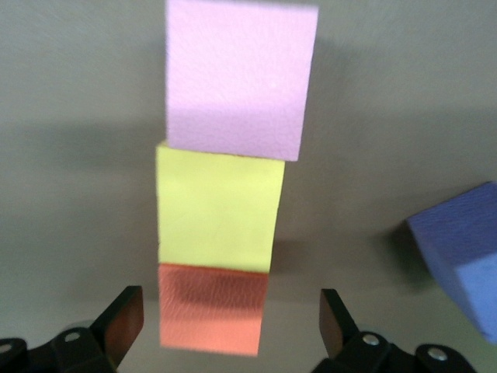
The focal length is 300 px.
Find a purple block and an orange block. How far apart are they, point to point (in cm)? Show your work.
Purple block: pixel (460, 256), depth: about 16.2 cm
Orange block: pixel (211, 308), depth: about 16.9 cm
Gap across the image: about 13.9 cm
Depth gap = 16.9 - 16.2 = 0.7 cm
Distance = sqrt(gap across the image^2 + depth gap^2) = sqrt(13.9^2 + 0.7^2) = 13.9 cm
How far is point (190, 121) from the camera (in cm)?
12.7
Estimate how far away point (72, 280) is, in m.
0.234
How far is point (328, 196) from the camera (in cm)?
20.3
